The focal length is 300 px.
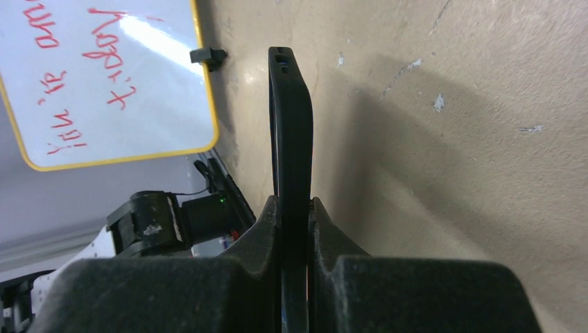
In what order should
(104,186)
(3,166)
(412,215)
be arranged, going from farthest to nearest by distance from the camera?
(104,186), (3,166), (412,215)

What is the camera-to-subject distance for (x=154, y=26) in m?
0.348

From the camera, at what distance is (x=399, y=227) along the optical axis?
0.165m

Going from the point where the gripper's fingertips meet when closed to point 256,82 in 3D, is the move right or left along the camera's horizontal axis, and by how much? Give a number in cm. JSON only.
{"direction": "left", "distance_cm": 3.9}

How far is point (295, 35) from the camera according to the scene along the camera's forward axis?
214 millimetres

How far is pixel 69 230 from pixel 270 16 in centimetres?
65.3

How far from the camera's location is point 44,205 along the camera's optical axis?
581mm

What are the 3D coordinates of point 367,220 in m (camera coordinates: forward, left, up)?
(0.188, -0.042, -0.030)

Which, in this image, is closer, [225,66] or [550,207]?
[550,207]

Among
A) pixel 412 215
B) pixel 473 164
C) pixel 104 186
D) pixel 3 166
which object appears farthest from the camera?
pixel 104 186

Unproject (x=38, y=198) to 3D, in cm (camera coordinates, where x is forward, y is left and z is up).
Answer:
(56.9, 50.0, -5.1)

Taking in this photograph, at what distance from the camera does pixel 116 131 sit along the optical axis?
1.243 ft

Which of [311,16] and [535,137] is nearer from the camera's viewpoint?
[535,137]

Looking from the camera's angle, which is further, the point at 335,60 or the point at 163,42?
the point at 163,42

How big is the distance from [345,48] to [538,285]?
0.468 feet

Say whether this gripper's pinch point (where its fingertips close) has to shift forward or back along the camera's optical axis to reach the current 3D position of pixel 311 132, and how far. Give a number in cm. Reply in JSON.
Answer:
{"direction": "back", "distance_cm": 5.1}

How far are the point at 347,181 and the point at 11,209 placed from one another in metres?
0.677

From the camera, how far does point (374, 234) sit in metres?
0.186

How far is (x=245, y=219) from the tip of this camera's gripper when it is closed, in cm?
25.8

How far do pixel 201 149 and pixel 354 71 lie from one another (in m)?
0.257

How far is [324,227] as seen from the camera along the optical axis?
3.98 inches

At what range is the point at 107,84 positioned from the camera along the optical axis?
1.207ft

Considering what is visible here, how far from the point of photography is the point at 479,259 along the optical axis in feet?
0.420

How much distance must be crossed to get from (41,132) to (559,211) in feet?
1.690

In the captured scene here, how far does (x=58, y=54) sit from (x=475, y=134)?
458mm

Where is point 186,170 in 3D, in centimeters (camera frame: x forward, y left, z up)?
(70.7, 26.7, 0.3)

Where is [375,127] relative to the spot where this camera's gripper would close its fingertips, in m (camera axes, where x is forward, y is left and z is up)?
(0.015, -0.043, 0.039)
